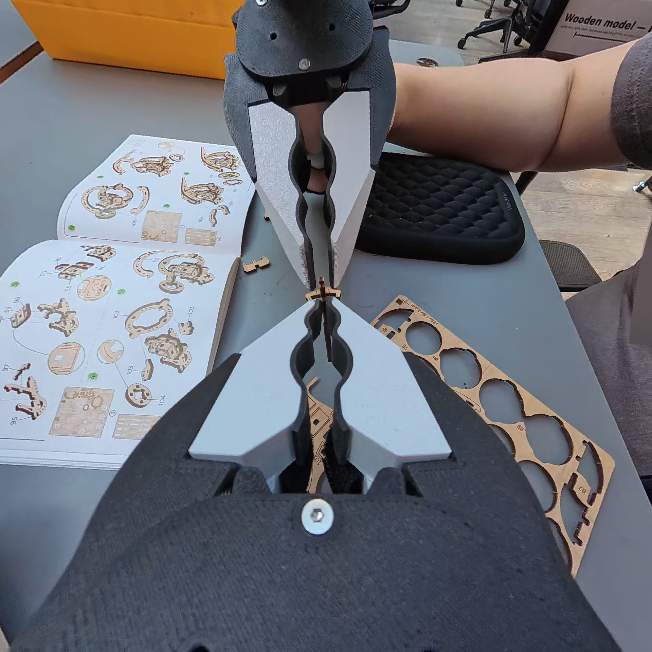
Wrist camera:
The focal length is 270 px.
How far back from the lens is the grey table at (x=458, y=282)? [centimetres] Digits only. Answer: 23.0
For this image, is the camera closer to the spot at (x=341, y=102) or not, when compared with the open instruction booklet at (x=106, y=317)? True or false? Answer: true
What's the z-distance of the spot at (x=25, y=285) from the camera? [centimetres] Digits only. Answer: 17.6
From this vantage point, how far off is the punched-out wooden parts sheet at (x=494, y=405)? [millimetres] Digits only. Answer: 181
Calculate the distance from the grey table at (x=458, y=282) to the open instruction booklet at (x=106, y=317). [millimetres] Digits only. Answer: 259
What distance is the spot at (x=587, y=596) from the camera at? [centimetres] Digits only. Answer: 13.9
